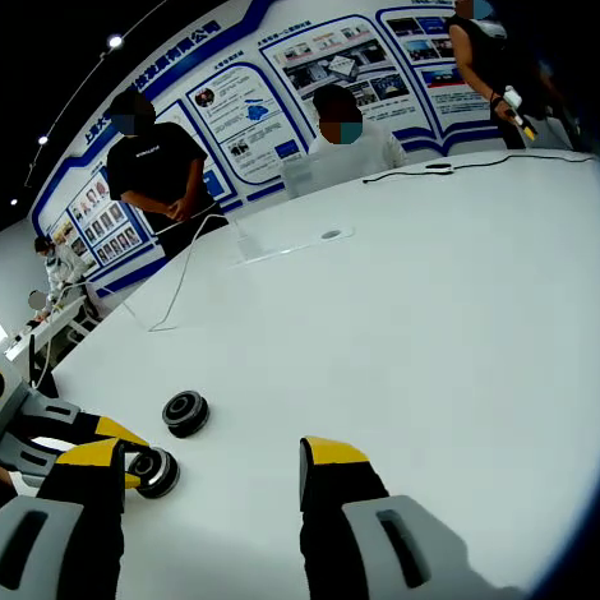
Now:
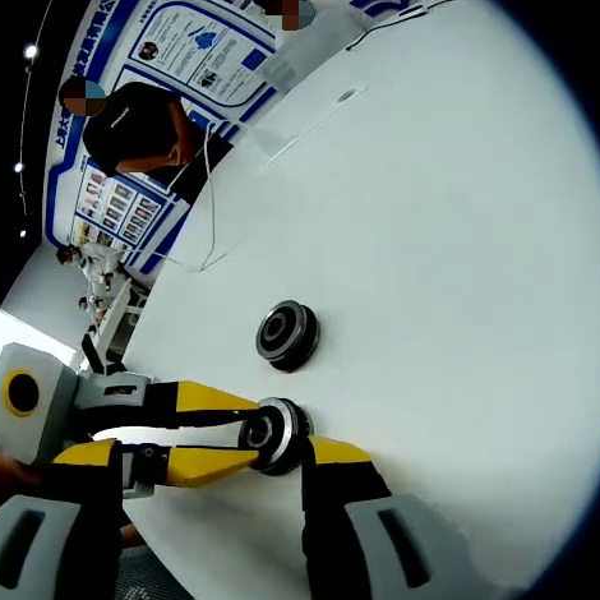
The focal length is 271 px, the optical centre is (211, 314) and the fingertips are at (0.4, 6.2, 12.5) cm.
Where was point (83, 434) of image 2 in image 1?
[23, 434]
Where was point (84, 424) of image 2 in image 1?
[25, 426]
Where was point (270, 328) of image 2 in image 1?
[175, 404]
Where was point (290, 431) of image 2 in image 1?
[162, 471]
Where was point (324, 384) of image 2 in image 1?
[198, 454]
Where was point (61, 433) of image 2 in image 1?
[6, 425]
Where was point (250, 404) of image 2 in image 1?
[145, 444]
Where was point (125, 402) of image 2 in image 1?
[60, 419]
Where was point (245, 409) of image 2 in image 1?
[140, 444]
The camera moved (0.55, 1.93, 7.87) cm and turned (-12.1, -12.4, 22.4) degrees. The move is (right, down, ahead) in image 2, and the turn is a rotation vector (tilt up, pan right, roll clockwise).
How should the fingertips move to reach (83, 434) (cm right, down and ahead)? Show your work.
Match in image 1: (23, 434)
Lens distortion: too large to triangulate
Estimated depth ≈ 15.9 cm
Right of the camera ≈ -8.9 cm
Down from the camera ≈ 8.3 cm
Offset = (right, down, depth) - fingertips = (-8.9, 8.3, 15.9) - (0.4, 6.2, 12.5) = (-9.3, 2.1, 3.4) cm
Between the fingers? no
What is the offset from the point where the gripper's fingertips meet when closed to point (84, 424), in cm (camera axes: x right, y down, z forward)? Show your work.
Match in image 1: (25, 426)
Lens distortion: too large to triangulate
Estimated depth ≈ 15.8 cm
Right of the camera ≈ -8.6 cm
Down from the camera ≈ 7.4 cm
Offset = (right, down, depth) - fingertips = (-8.6, 7.4, 15.8) - (0.4, 6.2, 12.5) = (-9.0, 1.2, 3.3) cm
Between the fingers? no
